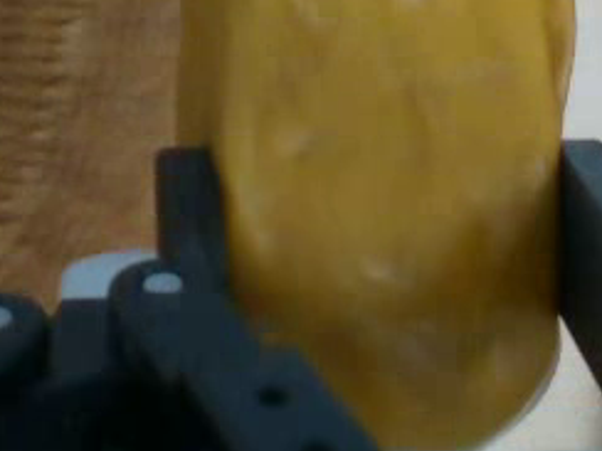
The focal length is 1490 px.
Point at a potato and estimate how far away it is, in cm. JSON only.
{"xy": [376, 112], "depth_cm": 17.8}
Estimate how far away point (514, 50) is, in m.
0.180
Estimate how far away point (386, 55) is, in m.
0.178
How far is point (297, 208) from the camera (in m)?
0.178
